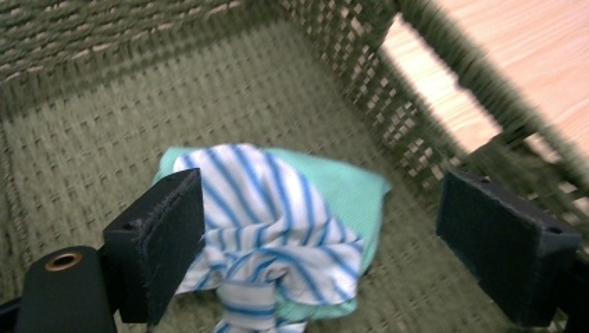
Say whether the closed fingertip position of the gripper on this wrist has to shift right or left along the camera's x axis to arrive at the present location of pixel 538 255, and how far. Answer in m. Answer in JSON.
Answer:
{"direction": "right", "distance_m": 0.042}

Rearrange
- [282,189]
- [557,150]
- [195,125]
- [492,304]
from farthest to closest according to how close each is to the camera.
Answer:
[195,125] > [492,304] > [282,189] > [557,150]

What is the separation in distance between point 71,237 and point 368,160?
0.702 feet

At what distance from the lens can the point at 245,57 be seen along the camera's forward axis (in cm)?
26.1

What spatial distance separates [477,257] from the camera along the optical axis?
79 millimetres

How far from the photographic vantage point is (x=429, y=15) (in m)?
0.13

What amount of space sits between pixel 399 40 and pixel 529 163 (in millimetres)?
195

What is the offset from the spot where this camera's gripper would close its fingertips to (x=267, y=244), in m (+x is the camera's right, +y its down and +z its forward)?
(-0.025, 0.037, 0.056)

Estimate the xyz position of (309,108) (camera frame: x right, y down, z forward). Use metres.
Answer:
(0.012, -0.047, 0.243)

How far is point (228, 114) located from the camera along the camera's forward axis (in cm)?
24.0

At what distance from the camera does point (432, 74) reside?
0.878 feet

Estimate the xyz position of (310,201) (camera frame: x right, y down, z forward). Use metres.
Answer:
(0.009, 0.020, 0.168)

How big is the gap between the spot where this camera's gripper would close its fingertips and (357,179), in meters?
0.09

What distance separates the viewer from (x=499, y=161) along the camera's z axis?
0.14 m

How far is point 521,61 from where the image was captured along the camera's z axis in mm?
276

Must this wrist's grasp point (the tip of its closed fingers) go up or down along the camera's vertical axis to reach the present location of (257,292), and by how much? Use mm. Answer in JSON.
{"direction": "down", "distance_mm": 60}

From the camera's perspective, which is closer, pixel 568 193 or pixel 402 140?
pixel 568 193

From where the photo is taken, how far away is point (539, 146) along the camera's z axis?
11.7 centimetres

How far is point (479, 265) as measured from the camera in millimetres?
79

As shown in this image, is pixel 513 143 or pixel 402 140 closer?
pixel 513 143

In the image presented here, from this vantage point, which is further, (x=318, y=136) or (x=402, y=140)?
(x=318, y=136)

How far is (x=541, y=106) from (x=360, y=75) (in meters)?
0.17

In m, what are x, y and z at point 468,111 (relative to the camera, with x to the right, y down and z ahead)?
(0.148, -0.047, 0.255)

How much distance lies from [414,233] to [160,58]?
0.25m

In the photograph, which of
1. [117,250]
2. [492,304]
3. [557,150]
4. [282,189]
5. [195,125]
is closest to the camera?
[117,250]

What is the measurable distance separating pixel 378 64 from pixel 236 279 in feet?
0.50
